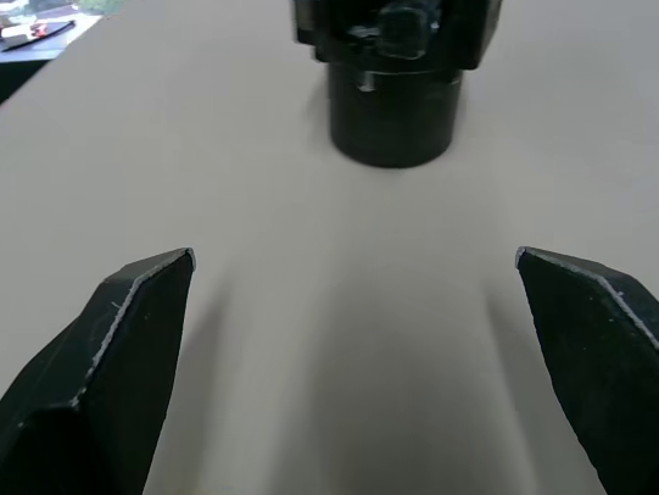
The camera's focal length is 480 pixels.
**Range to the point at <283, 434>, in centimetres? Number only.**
10.7

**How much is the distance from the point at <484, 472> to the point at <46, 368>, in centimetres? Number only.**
8.3

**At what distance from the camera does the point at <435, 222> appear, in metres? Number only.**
0.146

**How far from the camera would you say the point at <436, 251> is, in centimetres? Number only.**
13.8

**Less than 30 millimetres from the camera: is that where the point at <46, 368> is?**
No

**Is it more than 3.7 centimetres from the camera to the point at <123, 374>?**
Yes

